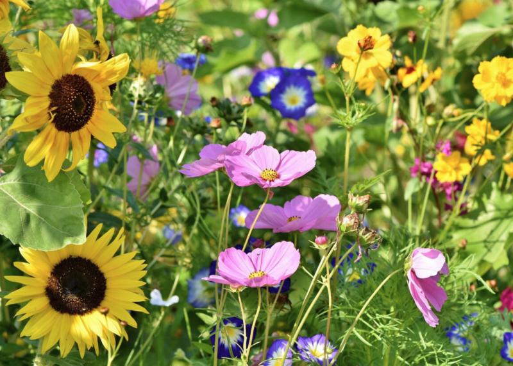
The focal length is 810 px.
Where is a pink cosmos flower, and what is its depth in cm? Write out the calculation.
Position in the image: (256, 266)
Opposite edges: (202, 278), (300, 258)
Size in pixels = √((300 − 202)² + (278 − 258)²) = 100 px
Real size ≈ 7.0 cm
Distance = focal length × real size / size in pixels = 810 × 7.0 / 100 = 56.7 cm
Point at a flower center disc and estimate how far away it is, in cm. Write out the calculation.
Position in the image: (75, 286)
Opposite edges: (49, 300), (102, 273)
Size in pixels = √((102 − 49)² + (300 − 273)²) = 59 px
Real size ≈ 4.4 cm
Distance = focal length × real size / size in pixels = 810 × 4.4 / 59 = 60.4 cm
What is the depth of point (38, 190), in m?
0.589
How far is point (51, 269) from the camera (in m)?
0.596
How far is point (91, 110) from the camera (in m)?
0.571
